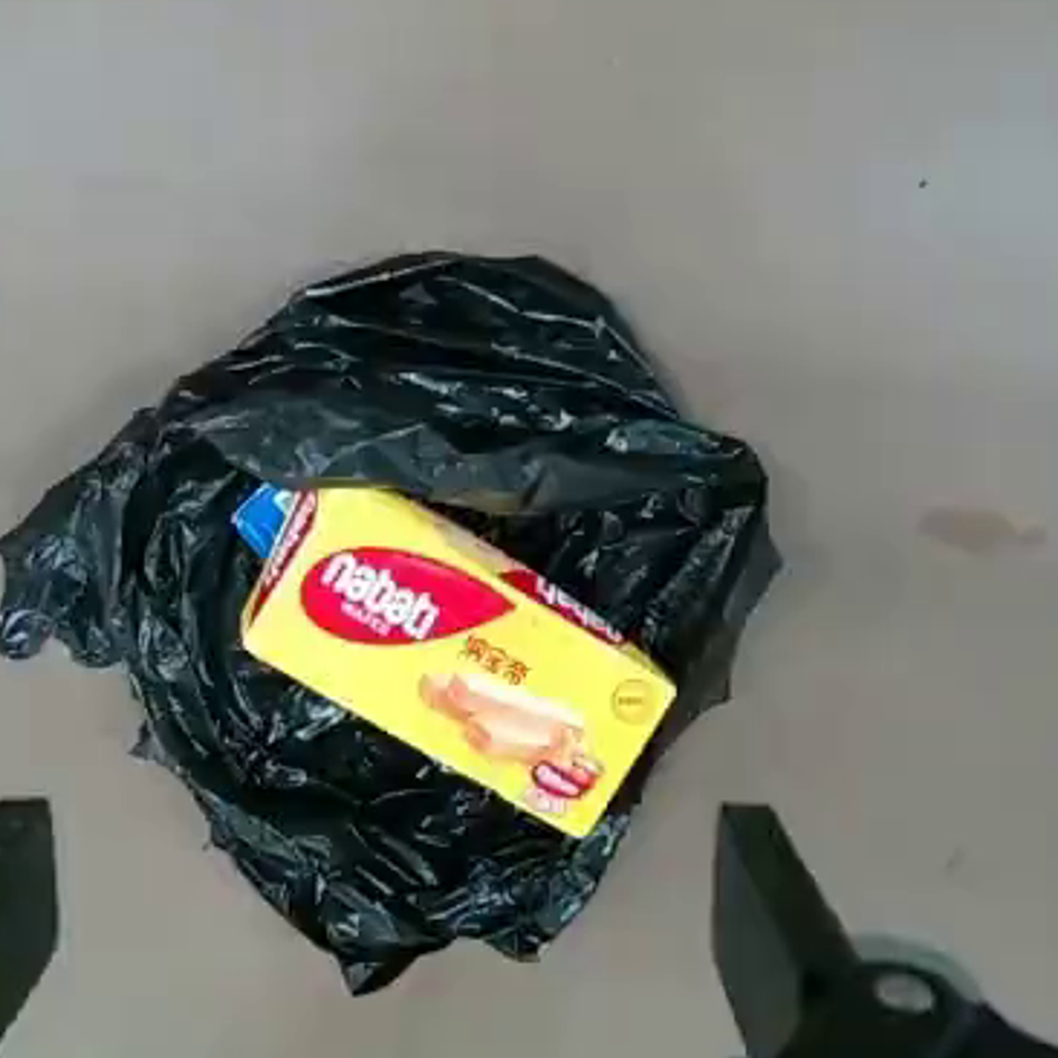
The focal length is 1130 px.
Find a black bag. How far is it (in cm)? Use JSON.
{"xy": [481, 385], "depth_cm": 56.9}
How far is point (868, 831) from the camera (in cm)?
66.7
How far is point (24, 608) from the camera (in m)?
0.623
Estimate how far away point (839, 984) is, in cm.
10.0
